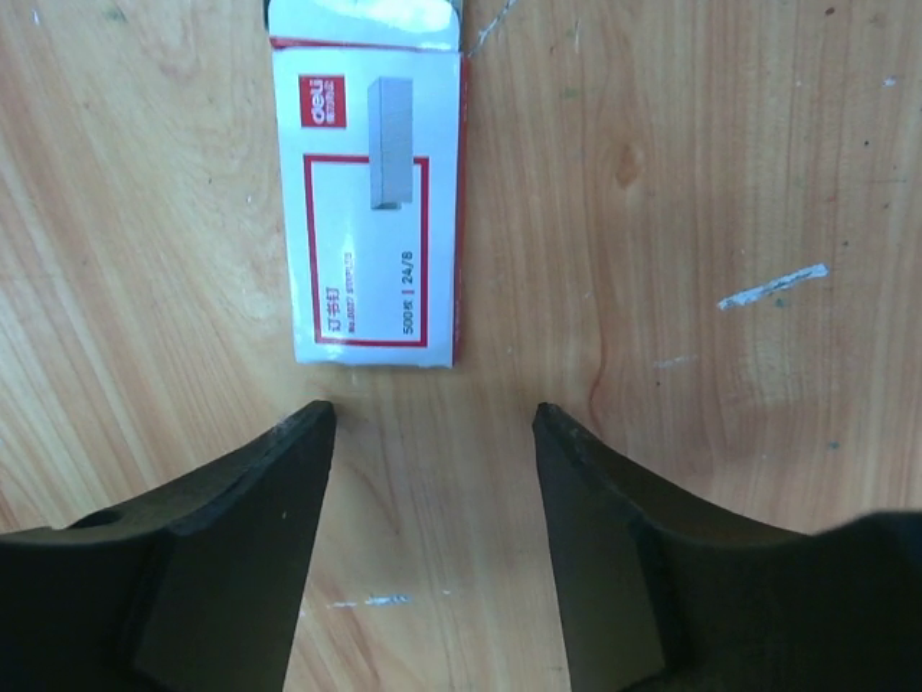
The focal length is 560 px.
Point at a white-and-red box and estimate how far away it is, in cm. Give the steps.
Position in the image: (372, 258)
Edge pixels: (281, 183), (461, 183)
Apparent size = 461 - 281 = 180 px
Actual size ~ 3.9 cm
Depth = focal length * actual size / apparent size = 560 * 3.9 / 180 = 12.1 cm
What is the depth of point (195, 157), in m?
0.130
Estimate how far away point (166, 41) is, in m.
0.121
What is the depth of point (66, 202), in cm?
13.5
